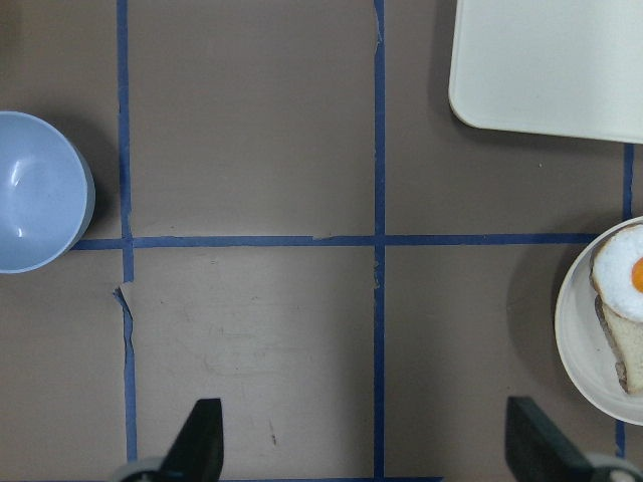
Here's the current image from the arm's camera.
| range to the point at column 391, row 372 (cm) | 45 |
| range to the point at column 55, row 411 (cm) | 45 |
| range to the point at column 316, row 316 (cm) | 45 |
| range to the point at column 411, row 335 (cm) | 45 |
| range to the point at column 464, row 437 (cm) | 46 |
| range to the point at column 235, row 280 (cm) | 45 |
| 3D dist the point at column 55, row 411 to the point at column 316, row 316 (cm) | 27 |
